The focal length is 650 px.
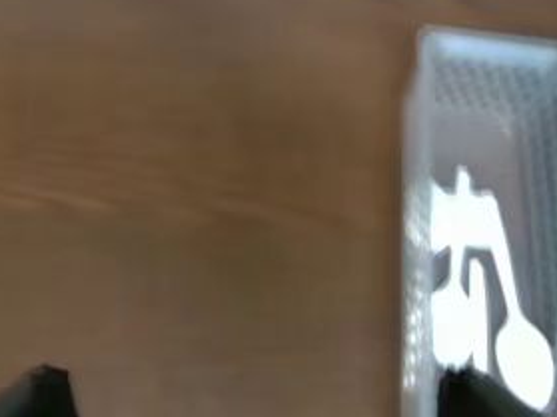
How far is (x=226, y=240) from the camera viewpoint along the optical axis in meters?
0.507

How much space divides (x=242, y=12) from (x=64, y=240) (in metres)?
0.260

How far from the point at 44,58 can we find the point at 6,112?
5.9cm

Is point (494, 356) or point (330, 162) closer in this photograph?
point (494, 356)

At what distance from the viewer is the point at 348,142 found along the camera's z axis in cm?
55.0

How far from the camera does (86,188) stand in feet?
1.667

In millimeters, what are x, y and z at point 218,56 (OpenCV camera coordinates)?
(-53, -134, 566)

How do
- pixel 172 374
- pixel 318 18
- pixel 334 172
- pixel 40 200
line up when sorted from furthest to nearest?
pixel 318 18, pixel 334 172, pixel 40 200, pixel 172 374

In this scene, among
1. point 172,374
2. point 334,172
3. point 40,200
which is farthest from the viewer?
point 334,172

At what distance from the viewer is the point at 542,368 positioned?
486 mm

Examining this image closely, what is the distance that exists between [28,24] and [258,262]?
0.965ft

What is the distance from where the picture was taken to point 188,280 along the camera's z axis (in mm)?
492

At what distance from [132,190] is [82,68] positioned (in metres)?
0.123

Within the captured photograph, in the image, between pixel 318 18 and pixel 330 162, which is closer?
pixel 330 162

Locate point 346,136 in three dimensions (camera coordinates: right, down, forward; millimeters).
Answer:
(57, -61, 552)

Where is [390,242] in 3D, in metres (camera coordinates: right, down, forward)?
(0.088, 0.026, 0.522)

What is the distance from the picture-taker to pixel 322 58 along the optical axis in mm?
577

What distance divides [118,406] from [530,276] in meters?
0.327

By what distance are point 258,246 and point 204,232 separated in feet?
0.142

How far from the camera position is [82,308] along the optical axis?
0.476 m

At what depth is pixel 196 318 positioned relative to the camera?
0.483 m

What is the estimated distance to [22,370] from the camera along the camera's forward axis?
0.456 m

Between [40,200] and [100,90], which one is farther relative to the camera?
[100,90]
